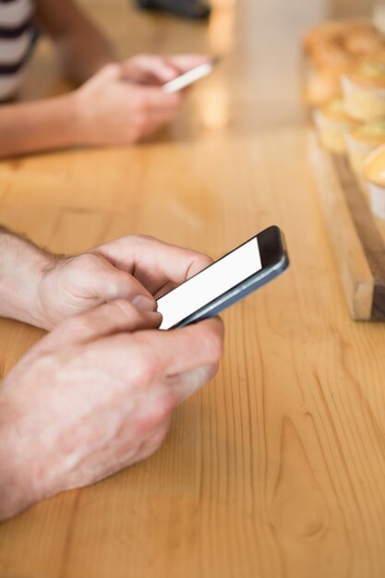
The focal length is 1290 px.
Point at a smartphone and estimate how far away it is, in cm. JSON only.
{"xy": [226, 280], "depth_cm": 80.8}
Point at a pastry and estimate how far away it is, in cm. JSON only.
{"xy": [332, 126], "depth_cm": 126.1}
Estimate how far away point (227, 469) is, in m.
0.832
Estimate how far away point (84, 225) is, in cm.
116.8
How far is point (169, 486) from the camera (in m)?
0.815
